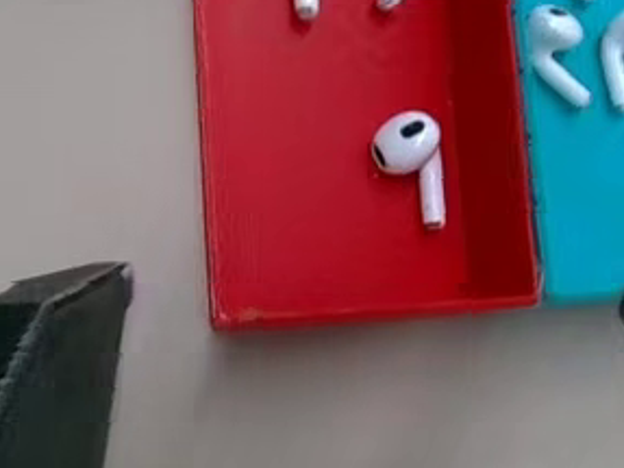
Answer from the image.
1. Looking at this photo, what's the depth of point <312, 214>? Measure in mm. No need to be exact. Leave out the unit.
219
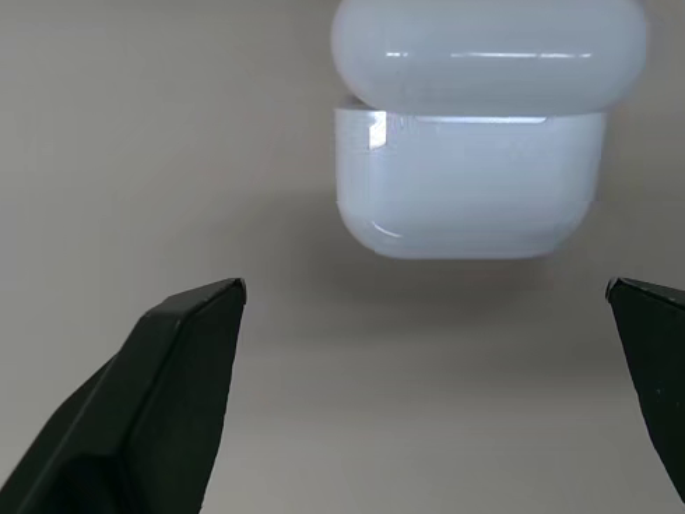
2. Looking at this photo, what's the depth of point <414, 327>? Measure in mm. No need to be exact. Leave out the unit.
109
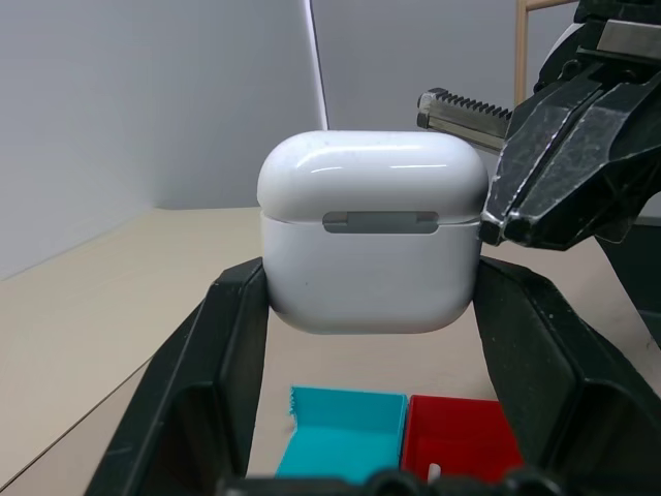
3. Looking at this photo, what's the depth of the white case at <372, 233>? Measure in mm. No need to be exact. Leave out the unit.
83
